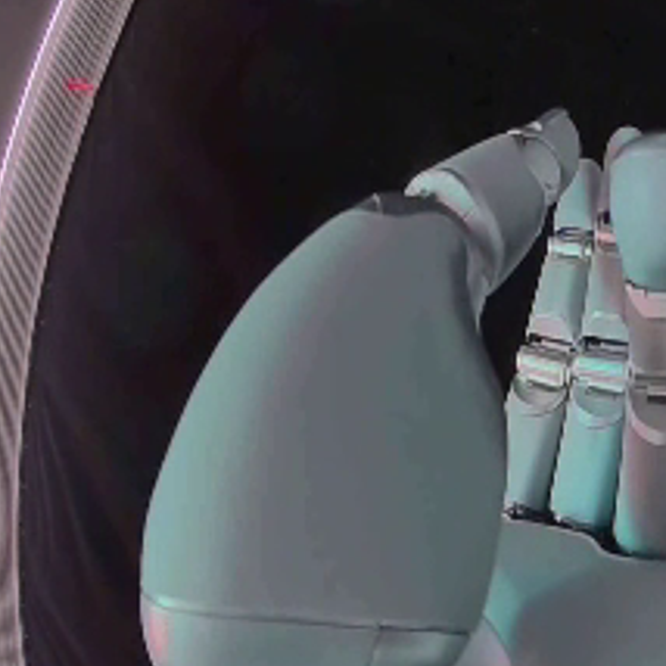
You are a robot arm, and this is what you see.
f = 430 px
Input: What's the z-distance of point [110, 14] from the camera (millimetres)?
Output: About 1236mm
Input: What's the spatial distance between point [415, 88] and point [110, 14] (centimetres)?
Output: About 119.7cm
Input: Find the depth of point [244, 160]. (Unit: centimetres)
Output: About 89.5cm
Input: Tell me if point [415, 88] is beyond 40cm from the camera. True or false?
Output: True
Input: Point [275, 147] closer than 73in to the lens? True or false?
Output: True
